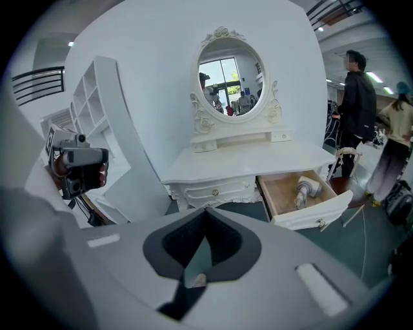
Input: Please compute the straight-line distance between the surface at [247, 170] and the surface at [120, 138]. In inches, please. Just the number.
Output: 42.8
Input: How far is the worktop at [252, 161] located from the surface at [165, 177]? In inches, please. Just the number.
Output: 19.0
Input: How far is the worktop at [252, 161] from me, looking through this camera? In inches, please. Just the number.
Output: 19.0
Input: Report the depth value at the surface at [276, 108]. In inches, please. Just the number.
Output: 22.8
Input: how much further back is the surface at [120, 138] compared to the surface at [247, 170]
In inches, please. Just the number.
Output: 12.1
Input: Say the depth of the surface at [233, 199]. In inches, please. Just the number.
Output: 20.8
